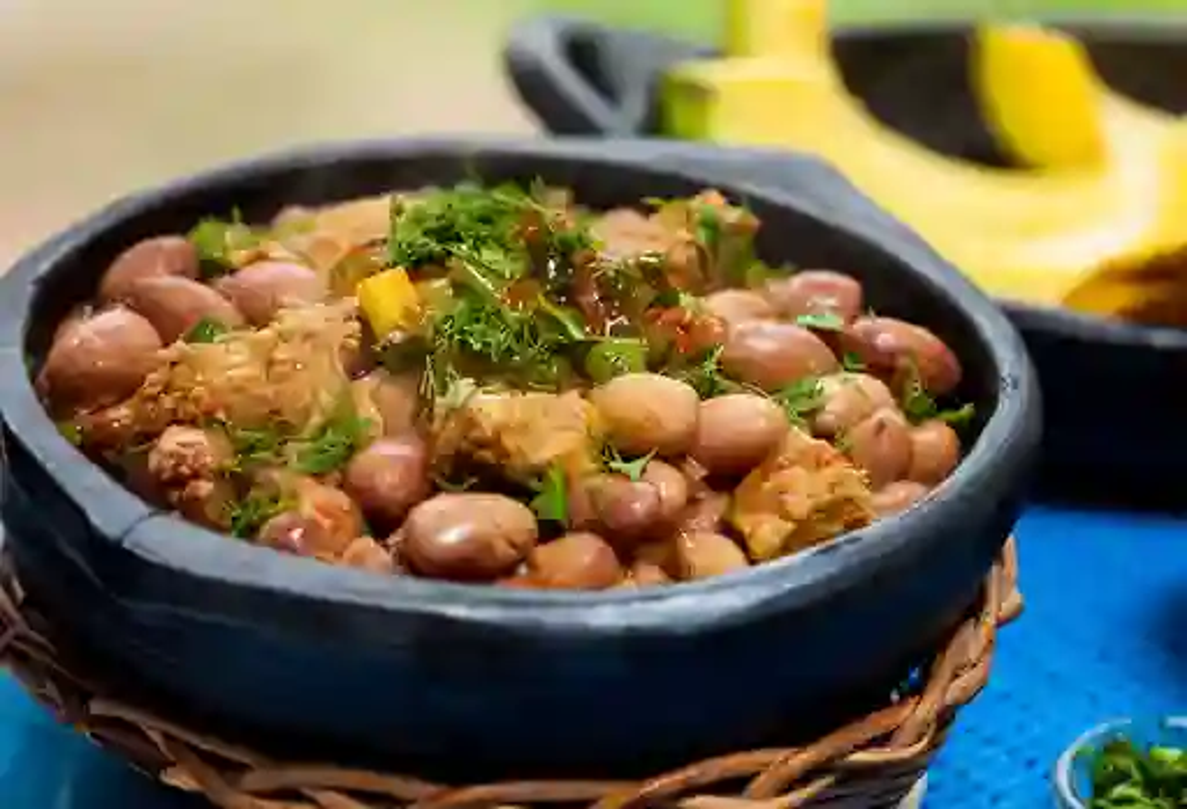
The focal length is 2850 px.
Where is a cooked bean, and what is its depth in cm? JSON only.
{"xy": [467, 536], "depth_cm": 43.4}
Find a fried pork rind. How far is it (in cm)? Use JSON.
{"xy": [256, 374], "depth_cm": 46.4}
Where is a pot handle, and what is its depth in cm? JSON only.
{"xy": [566, 77], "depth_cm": 70.1}
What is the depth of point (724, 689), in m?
0.425
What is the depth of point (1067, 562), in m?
0.612
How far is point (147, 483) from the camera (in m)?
0.457
